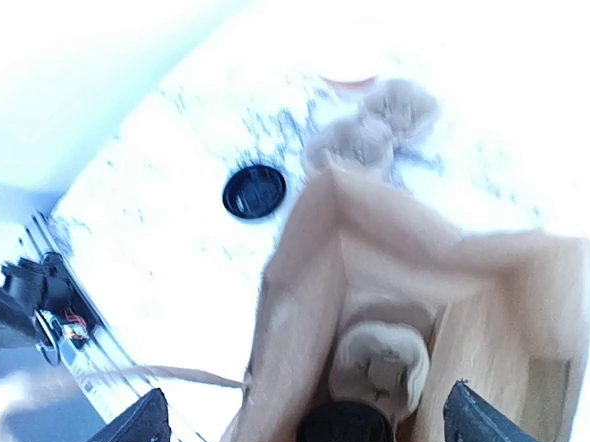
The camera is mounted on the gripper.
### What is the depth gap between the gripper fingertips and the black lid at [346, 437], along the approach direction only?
The black lid at [346, 437]: 0.102m.

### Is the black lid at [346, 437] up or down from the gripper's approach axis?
It's down in the gripper's frame.

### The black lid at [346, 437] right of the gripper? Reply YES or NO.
YES.

